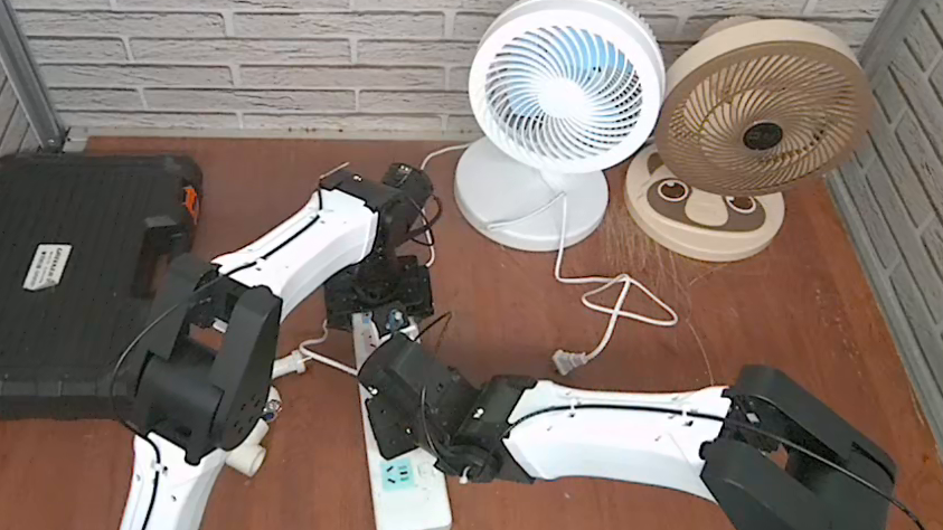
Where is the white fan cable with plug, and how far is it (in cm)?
(616, 297), 92.8 cm
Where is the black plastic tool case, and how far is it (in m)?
(58, 270), 0.981 m
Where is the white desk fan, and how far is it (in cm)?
(564, 85), 90.5 cm
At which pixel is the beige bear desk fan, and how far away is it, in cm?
(753, 111), 91.9 cm
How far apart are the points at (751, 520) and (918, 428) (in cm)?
60.7
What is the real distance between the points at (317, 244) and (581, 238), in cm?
53.5
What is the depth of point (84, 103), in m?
1.23
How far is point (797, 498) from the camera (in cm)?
48.0
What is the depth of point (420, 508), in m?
0.85
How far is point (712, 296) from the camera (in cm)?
105.3
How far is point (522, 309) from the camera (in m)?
1.04
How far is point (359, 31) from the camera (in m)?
1.12
